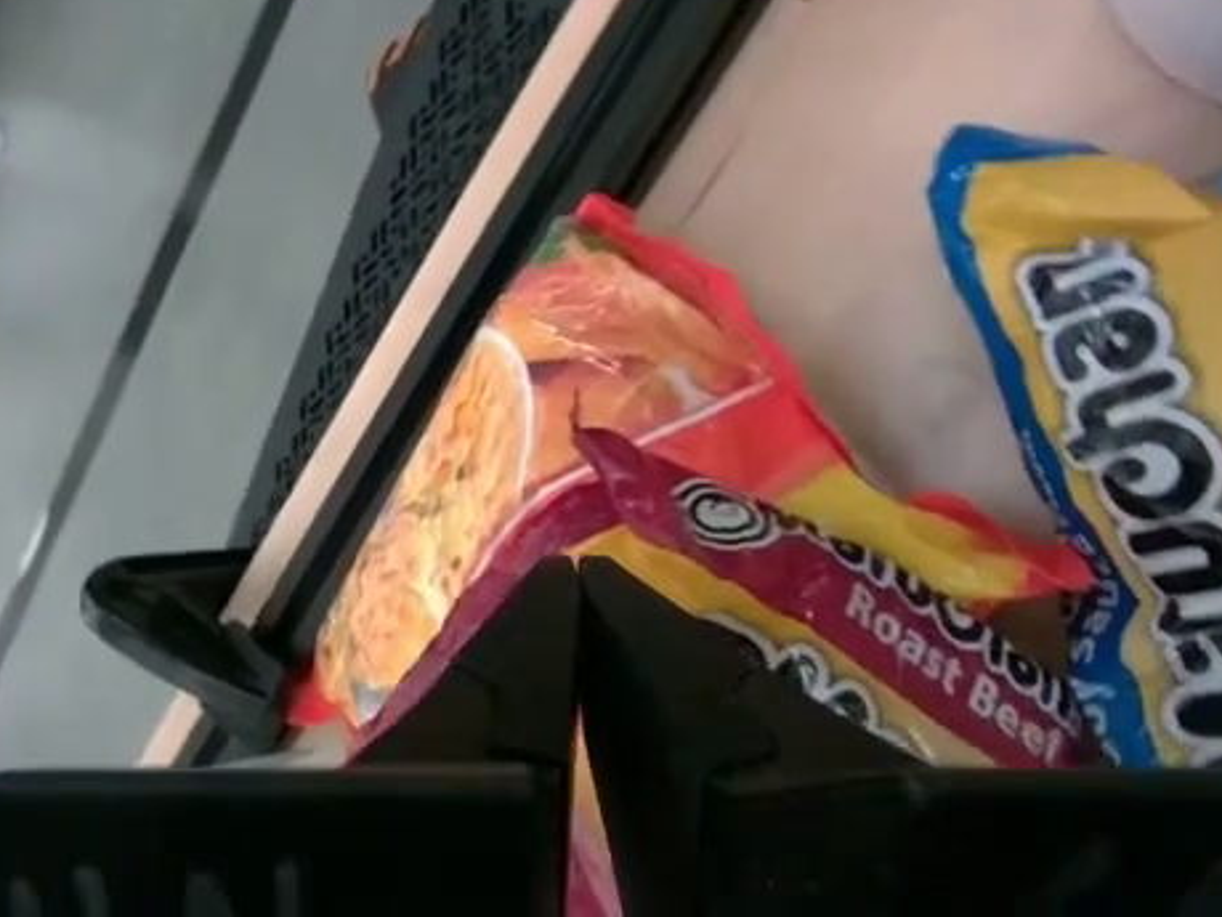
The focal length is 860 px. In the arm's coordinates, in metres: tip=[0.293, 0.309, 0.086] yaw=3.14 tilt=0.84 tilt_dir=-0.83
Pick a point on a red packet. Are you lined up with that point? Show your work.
Red packet: pixel (697, 516)
Spot straight below the gripper: (760, 610)
Gap right in the image ≈ 0.002 m
Gap up in the image ≈ 0.014 m
Image right, in the arm's axes = (cos(yaw), sin(yaw)) = (cos(3.14), sin(3.14)) = (-1.000, 0.002)
Image up, in the arm's axes = (-sin(yaw), cos(yaw)) = (-0.002, -1.000)
Move = gap right × image right + gap up × image up = 0.002 × (-1.000, 0.002) + 0.014 × (-0.002, -1.000) = (-0.002, -0.014) m
Goal = tip + move = (0.293, 0.309) + (-0.002, -0.014) = (0.291, 0.295) m
Distance to move = √((-0.002)² + (-0.014)²) = 0.014 m
Lined up (within 0.02 m)? 0.014 < 0.02, so yes
